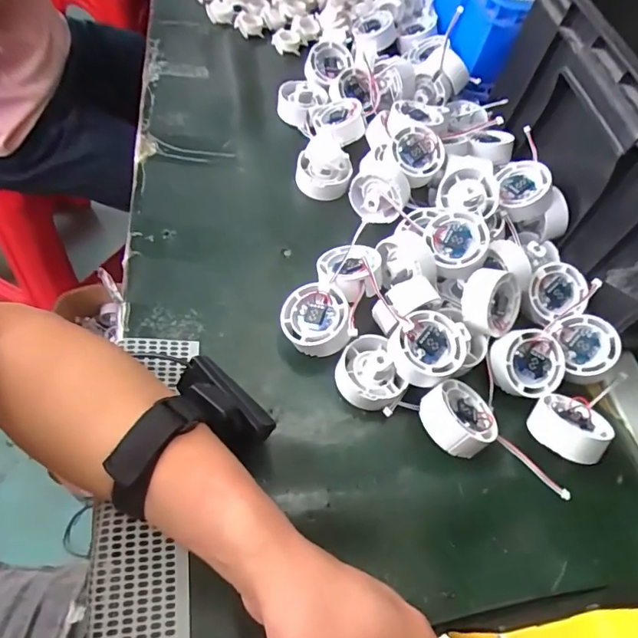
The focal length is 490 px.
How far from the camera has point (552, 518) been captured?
353 mm

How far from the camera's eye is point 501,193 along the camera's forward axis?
1.522ft

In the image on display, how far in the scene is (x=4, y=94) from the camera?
0.710 meters

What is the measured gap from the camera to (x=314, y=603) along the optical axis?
0.230 meters

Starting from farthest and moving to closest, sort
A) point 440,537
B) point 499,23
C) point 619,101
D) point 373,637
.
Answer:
point 499,23 > point 619,101 > point 440,537 > point 373,637

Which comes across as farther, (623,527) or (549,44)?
(549,44)

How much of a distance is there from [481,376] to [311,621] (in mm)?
238

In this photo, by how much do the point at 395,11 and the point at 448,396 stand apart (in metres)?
0.524

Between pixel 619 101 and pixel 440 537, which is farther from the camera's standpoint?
pixel 619 101

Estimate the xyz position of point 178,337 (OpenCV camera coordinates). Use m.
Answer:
(-0.111, 0.014, 0.384)

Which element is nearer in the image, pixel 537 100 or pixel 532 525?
pixel 532 525

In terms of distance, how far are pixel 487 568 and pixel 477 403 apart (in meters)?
0.112

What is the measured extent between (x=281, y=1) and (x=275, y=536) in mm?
666

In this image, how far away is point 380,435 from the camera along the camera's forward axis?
36.9 cm

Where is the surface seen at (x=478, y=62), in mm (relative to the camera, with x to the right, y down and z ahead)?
(184, -295, 563)

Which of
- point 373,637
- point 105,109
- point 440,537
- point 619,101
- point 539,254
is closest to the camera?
point 373,637

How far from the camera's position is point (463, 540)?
338 millimetres

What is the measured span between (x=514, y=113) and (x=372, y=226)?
210 millimetres

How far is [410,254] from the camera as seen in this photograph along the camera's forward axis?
41.4 cm

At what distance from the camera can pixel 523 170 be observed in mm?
466

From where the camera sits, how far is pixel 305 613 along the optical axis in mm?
228

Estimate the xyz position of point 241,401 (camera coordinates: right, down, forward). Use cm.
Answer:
(-5.1, 5.4, 32.2)

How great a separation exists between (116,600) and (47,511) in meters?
0.848
